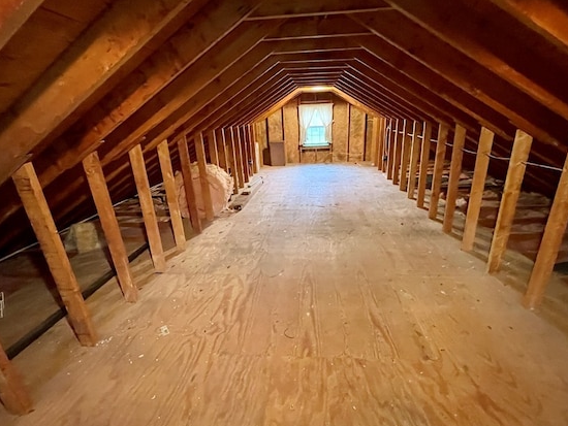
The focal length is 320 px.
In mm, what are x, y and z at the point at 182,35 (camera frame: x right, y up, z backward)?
(-575, 1009, -1827)

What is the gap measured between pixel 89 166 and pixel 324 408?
80.3 inches

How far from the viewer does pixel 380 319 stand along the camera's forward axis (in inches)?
85.8

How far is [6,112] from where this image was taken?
1.36m

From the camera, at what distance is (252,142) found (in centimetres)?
830

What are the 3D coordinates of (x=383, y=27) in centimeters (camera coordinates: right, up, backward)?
(68, 126, -214)

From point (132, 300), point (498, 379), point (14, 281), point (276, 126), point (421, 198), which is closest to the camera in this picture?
point (498, 379)

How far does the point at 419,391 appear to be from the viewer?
63.4 inches

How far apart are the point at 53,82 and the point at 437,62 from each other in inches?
85.3

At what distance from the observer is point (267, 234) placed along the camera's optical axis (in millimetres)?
3885

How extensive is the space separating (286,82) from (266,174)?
3.09 meters

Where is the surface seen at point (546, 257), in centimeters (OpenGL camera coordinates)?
(173, -29, -206)

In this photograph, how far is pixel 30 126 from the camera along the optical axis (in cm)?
138

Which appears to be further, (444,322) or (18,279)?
(18,279)

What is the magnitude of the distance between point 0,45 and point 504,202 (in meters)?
2.98

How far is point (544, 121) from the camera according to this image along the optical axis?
6.69 feet

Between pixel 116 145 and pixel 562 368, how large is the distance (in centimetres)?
319

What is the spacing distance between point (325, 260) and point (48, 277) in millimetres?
2640

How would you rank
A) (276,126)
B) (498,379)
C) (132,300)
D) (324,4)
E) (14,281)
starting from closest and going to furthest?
(498,379)
(324,4)
(132,300)
(14,281)
(276,126)

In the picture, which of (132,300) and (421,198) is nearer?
(132,300)

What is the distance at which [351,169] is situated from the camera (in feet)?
27.2

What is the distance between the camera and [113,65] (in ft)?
4.34

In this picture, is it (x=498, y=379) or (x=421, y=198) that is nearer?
(x=498, y=379)
